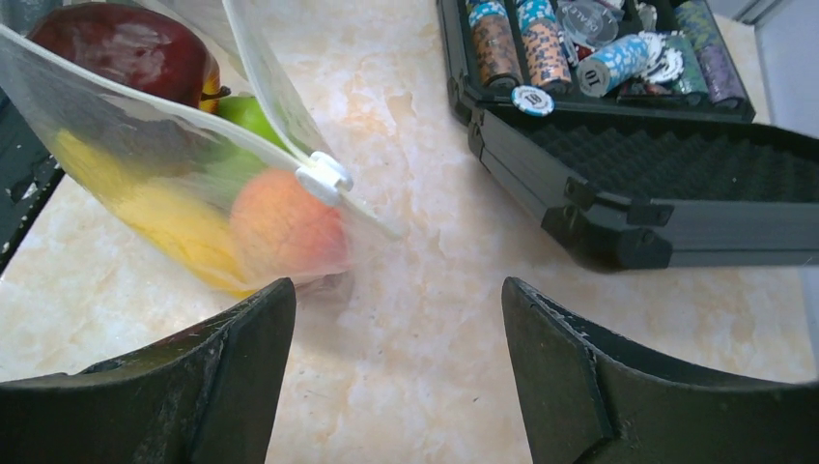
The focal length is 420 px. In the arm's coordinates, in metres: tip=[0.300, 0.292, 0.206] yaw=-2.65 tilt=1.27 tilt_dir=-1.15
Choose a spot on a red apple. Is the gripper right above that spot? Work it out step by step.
Red apple: pixel (124, 41)
Where the gripper would land: (344, 353)
Offset right in the image ~ -0.122 m
Offset up in the image ~ 0.112 m
Image right, in the arm's axes = (cos(yaw), sin(yaw)) = (cos(-2.65), sin(-2.65)) = (-0.882, -0.472)
Image up, in the arm's axes = (-sin(yaw), cos(yaw)) = (0.472, -0.882)
Move = offset right * image right + offset up * image up = -0.122 * (-0.882, -0.472) + 0.112 * (0.472, -0.882) = (0.160, -0.041) m
New position = tip + move = (0.300, 0.292) + (0.160, -0.041) = (0.460, 0.251) m
Distance to move = sqrt(0.160**2 + (-0.041)**2) = 0.165 m
Lined up (within 0.02 m)? 0.165 >= 0.02, so no
